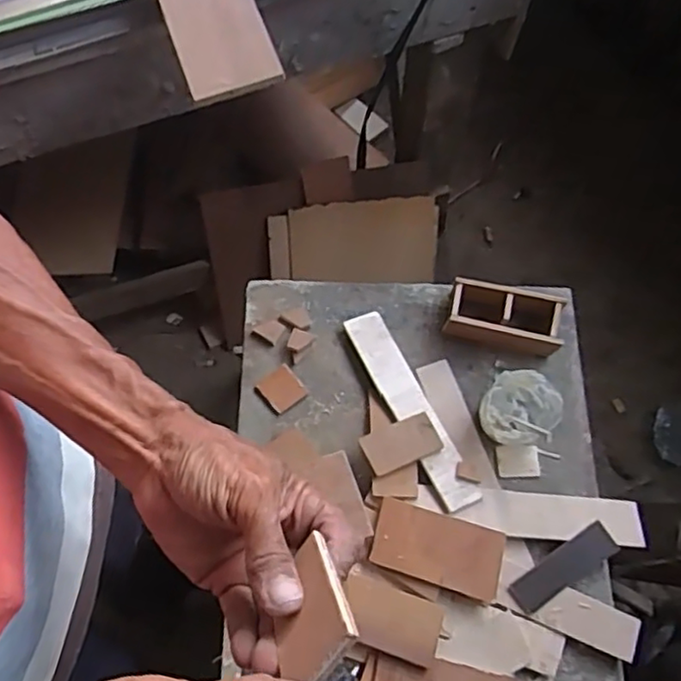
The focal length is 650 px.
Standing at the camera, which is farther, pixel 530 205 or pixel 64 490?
pixel 530 205

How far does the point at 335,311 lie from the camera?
0.701 m

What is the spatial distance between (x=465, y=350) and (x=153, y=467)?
0.435m

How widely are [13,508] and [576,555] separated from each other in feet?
1.577

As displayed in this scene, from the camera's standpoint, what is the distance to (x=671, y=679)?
1.002m

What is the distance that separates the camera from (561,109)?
1.542 metres

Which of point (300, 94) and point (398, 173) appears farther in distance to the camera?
point (300, 94)

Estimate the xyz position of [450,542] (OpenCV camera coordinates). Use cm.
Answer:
(9.7, 17.9, 58.9)

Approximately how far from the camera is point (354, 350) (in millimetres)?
678

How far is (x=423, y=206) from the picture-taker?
1.153 metres

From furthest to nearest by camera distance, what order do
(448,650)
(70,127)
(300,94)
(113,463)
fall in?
(300,94) > (70,127) > (448,650) > (113,463)

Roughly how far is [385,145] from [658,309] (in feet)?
2.193

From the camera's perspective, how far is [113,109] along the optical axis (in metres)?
0.764

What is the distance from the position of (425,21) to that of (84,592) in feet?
2.455

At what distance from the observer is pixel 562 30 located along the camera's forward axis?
169.5cm

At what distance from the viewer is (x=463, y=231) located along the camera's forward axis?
1409 mm

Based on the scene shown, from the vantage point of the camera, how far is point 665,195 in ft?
4.893

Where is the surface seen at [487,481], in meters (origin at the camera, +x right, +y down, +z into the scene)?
(0.138, 0.134, 0.633)

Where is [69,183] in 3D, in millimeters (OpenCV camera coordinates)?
(-440, -254, 1022)

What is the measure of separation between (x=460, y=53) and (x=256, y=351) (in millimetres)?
559

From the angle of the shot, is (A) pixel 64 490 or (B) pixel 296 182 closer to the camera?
(A) pixel 64 490

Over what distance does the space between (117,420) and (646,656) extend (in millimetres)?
1026

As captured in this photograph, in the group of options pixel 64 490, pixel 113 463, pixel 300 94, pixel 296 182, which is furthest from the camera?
pixel 300 94
